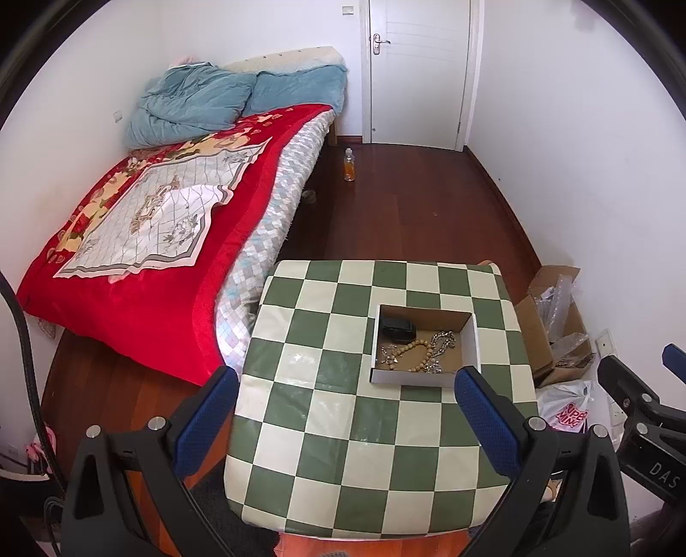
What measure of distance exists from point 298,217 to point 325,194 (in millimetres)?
267

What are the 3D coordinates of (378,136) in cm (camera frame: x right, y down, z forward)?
(29.5, -134.7, 200.2)

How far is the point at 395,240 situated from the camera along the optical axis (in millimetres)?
1278

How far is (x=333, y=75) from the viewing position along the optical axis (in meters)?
1.41

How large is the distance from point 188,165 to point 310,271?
0.97m

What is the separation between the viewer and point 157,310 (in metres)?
0.48

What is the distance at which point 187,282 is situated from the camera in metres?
0.50

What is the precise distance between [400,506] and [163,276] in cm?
66.5

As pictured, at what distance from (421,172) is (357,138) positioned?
728 mm

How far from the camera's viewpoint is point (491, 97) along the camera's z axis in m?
1.29

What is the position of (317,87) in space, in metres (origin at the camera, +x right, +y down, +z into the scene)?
(-0.190, -1.425, 1.434)

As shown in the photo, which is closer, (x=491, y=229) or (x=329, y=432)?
(x=329, y=432)

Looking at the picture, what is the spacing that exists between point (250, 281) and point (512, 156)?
1624 millimetres

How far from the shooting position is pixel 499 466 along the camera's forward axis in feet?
0.20

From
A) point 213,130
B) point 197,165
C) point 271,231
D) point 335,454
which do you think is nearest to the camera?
point 335,454

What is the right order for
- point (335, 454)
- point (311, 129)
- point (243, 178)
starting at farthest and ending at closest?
point (311, 129) > point (243, 178) > point (335, 454)

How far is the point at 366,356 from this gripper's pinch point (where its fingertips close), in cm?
34.4

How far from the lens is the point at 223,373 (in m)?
0.10

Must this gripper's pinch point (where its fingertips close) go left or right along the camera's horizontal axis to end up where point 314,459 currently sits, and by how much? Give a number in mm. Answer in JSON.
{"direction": "left", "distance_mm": 48}

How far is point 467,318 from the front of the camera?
43.9 centimetres

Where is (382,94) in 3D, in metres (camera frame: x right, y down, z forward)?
(0.304, -1.578, 1.680)

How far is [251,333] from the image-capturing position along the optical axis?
0.52m

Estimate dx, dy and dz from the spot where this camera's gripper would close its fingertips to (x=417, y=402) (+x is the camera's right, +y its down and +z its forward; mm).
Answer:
(123, 154, 274)

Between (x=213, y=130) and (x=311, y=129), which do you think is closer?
(x=311, y=129)

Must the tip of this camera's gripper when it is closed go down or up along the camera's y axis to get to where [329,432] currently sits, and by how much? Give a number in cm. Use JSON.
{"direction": "down", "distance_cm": 19.5}

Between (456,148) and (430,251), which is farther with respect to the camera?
(456,148)

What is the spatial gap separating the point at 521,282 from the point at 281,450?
4.156ft
